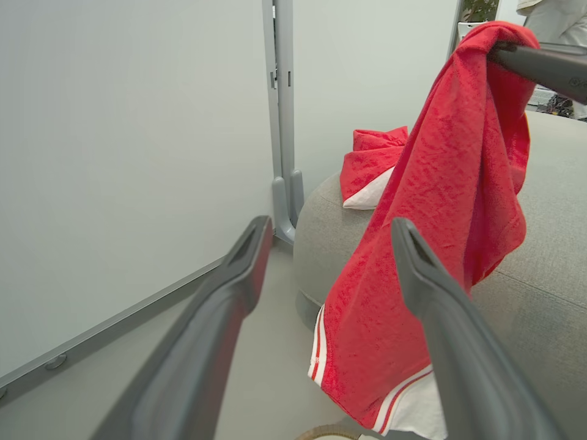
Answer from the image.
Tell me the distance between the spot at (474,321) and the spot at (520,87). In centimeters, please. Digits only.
20
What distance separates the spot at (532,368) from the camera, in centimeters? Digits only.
33
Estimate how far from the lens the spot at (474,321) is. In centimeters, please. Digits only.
7
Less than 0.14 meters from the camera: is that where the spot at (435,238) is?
no
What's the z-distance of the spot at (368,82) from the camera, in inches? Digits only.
37
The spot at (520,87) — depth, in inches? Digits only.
7
